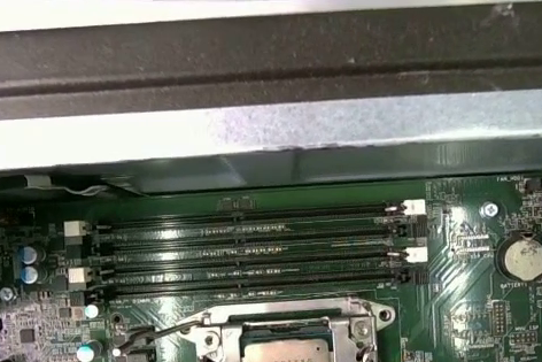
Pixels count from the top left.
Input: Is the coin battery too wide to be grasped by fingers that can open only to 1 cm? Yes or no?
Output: yes
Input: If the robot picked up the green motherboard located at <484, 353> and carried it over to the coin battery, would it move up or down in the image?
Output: up
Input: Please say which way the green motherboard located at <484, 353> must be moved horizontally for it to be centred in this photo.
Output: left
